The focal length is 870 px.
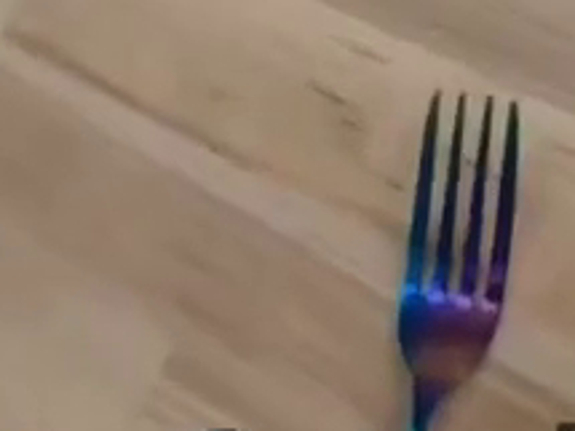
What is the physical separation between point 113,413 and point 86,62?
0.327ft

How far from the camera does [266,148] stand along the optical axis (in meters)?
0.232

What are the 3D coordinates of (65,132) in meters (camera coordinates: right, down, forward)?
(-0.063, -0.023, 0.255)

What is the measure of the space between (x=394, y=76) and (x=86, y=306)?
0.342 ft

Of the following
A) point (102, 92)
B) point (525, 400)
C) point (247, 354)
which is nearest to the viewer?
point (525, 400)

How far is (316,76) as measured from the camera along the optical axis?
0.755 feet

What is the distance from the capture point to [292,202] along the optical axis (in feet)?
0.744

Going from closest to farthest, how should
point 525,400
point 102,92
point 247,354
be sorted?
point 525,400, point 247,354, point 102,92

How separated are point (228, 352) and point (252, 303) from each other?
0.014 m

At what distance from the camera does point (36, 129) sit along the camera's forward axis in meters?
0.258

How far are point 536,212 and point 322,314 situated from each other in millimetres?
58

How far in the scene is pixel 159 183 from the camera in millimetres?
241

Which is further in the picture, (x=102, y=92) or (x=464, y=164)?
(x=102, y=92)

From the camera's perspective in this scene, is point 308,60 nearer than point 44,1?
Yes

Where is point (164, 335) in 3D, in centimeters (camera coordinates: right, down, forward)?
(-3.3, 3.3, 23.3)

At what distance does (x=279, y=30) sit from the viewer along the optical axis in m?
0.236

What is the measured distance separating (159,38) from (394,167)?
0.255 ft

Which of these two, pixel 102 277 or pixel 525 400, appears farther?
pixel 102 277

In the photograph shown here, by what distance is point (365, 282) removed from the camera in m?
0.217

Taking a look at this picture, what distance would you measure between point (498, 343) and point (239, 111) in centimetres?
9.1

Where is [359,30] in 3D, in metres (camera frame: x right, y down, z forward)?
(0.019, -0.046, 0.228)

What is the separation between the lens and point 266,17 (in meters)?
0.238

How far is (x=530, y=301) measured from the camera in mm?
202
